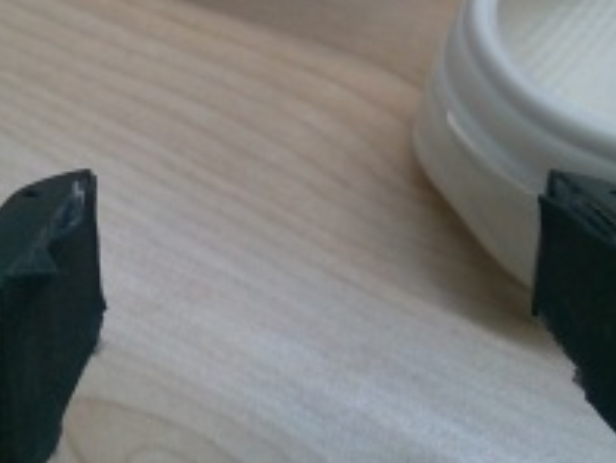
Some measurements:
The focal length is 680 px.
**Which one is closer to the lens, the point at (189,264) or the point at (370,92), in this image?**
point at (189,264)

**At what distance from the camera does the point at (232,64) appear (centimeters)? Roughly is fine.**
21

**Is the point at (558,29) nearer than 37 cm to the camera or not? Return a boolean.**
True

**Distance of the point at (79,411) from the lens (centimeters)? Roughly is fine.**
15

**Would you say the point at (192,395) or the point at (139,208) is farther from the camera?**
point at (139,208)

